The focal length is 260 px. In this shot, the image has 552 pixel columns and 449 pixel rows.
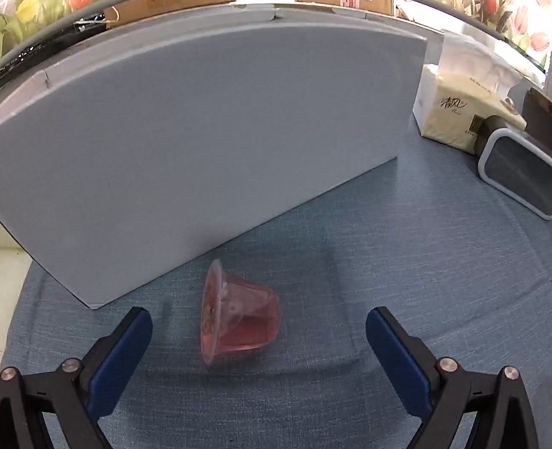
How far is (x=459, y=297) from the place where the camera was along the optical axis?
136 mm

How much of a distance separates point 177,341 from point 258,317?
0.052m

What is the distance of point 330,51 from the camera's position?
109 mm

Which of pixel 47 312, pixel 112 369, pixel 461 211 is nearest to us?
pixel 112 369

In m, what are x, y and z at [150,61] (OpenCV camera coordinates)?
(-0.042, -0.056, 0.070)

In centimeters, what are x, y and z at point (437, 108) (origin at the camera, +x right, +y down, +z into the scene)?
(18.1, -12.9, 23.0)

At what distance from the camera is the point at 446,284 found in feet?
0.470

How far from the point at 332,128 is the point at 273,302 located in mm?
107

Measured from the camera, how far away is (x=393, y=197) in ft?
0.637

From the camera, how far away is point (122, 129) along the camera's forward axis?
80 millimetres

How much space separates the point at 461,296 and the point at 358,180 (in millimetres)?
122

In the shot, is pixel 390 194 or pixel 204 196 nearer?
pixel 204 196

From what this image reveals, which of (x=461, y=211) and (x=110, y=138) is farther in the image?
(x=461, y=211)

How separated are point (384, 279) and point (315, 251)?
0.152 ft

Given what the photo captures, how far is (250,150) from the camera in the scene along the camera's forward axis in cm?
12.5

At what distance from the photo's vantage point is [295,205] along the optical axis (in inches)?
7.14

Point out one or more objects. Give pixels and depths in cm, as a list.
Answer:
- white box [188, 160]: 10.8 cm
- pink jelly cup [237, 318]: 9.9 cm

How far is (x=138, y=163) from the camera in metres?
0.093
